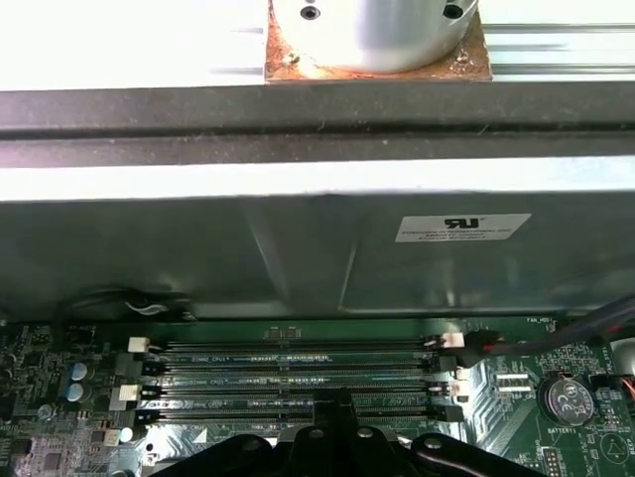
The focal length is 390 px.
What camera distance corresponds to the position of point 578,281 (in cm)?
14.7

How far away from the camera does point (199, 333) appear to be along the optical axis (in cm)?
19.4

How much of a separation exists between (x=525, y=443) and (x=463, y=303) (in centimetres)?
7.0

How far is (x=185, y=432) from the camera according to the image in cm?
17.7

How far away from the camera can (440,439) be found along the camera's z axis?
10.2cm

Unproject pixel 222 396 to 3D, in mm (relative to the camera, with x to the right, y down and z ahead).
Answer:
(-44, 71, 182)

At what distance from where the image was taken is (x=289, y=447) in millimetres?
102

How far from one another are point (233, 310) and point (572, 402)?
161mm

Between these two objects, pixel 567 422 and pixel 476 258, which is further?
pixel 567 422

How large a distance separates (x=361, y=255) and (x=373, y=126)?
6.1 centimetres

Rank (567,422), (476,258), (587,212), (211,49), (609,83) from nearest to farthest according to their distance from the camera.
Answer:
(609,83), (587,212), (476,258), (567,422), (211,49)

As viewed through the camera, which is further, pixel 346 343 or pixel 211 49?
pixel 211 49

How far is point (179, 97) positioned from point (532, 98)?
5.3cm

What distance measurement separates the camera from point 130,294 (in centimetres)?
15.7

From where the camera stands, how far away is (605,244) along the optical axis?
11.1cm

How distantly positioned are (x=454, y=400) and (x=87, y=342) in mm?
176

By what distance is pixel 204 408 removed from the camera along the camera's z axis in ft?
0.592

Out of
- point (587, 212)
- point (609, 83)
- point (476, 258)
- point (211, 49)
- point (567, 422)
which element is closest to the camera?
point (609, 83)

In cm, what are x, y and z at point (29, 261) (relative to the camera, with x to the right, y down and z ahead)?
(-8.7, 0.6, 11.7)

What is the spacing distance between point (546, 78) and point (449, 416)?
242 millimetres

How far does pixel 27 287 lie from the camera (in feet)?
0.469

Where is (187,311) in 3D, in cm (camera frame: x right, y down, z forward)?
(-6.2, 3.2, 18.5)

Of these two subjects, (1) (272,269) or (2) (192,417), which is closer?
(1) (272,269)
